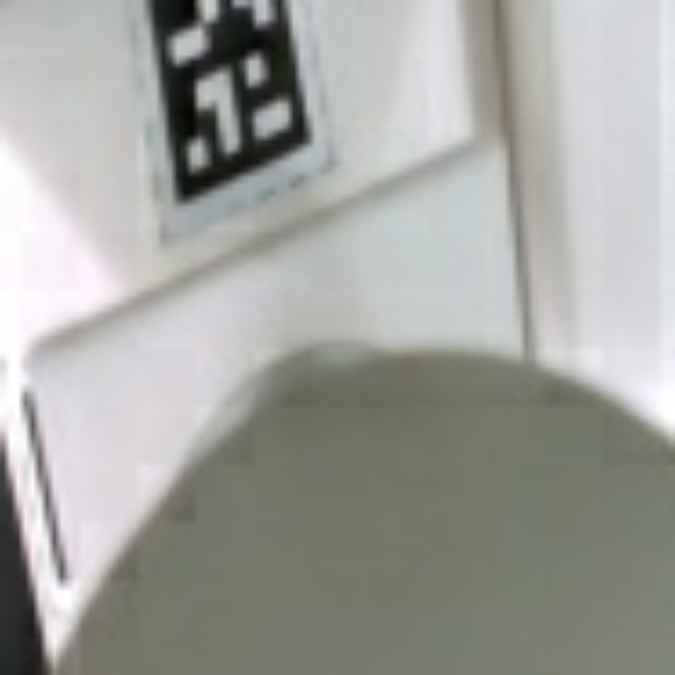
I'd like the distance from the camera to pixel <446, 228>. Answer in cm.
13.0 centimeters

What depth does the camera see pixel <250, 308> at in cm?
12.7 centimeters

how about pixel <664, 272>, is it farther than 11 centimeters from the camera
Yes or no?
yes

